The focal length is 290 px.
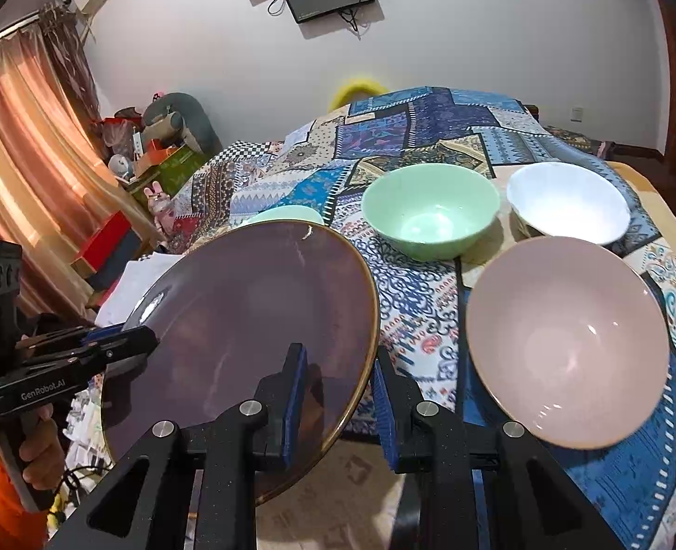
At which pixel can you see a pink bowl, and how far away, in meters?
[566, 343], 0.165 meters

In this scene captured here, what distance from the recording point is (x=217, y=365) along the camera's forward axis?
15.1cm

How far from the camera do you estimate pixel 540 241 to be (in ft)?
0.600

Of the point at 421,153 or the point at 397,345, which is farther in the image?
the point at 421,153

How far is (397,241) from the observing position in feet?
0.825

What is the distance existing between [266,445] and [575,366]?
214 millimetres

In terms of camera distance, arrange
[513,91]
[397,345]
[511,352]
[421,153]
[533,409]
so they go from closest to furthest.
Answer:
[533,409], [511,352], [397,345], [421,153], [513,91]

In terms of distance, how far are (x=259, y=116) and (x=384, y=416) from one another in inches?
69.02

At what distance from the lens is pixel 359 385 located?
10.4cm

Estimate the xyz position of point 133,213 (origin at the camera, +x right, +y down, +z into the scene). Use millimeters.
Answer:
(-1229, -380, 1402)

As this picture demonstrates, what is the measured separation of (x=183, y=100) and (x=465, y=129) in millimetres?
1608

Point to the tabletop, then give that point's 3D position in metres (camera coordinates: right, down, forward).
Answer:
(314,525), at (-0.015, 0.164, 0.136)

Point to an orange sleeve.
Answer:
(10, 516)

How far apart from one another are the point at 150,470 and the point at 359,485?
148 millimetres

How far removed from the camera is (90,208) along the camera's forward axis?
4.002ft

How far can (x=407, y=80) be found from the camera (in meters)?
1.204

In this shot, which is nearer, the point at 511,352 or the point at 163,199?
the point at 511,352

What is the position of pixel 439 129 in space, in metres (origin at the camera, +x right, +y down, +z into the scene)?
(0.216, -0.310, 0.532)

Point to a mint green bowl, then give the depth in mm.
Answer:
[430, 210], 327 mm

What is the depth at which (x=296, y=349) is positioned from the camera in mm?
111

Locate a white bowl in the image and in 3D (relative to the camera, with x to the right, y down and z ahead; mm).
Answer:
(568,203), at (272, -87, 252)

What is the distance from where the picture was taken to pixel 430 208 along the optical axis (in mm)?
328
